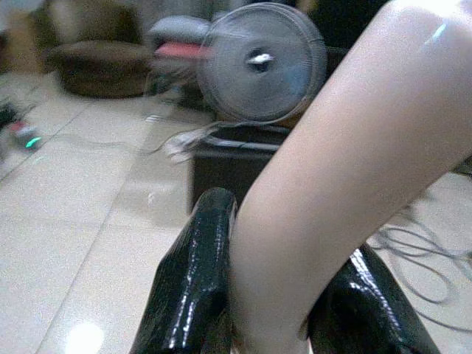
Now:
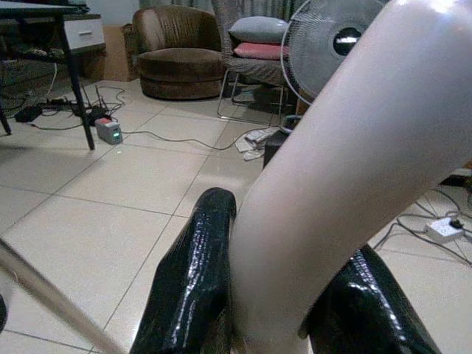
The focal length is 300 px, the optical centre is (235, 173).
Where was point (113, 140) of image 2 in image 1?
[30, 147]
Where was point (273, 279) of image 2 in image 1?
moved
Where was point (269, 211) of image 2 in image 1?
moved
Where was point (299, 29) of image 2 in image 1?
[216, 44]
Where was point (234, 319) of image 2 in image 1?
on the gripper
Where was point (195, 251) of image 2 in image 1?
on the gripper
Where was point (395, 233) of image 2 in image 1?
hidden
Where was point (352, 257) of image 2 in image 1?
on the gripper
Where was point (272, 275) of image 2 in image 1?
moved
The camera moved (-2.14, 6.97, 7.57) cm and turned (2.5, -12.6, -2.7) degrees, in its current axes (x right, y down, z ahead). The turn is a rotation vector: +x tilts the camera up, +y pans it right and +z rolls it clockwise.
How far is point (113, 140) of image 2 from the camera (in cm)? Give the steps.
Same point in image 1: (30, 147)
Lens distortion: small
Corrected for the turn = (30, 147) rotated by (-2.5, 12.6, 2.7) degrees = (117, 155)
Parallax in y = 155 − 140 = 15 px
Pixels from centre = 155 − 173 = -18 px
Depth = (focal length × move down − pixels from centre × move ahead) ÷ parallax = (300 × 6.97 − (-18) × 7.57) ÷ 15 = (2091 − (-136.26)) ÷ 15 = 2227.26 ÷ 15 = 148.5 cm
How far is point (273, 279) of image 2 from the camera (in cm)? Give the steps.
Same point in image 1: it moved, so can't triangulate
Depth by eye ≈ 6.0 cm
